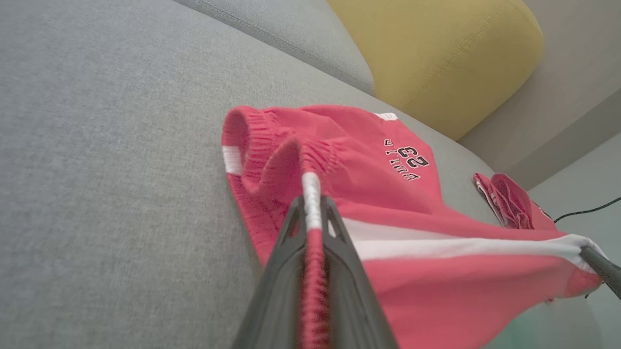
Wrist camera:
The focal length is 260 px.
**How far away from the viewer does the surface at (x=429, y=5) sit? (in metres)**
Roughly 0.692 metres.

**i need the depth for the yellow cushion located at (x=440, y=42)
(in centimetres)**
63.8 centimetres.

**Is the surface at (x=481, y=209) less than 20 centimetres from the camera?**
no

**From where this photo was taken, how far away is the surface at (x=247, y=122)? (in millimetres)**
Maybe 164 millimetres.

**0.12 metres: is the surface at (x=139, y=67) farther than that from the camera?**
yes

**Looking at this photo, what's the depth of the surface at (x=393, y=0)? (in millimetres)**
It's roughly 813 millimetres from the lens.

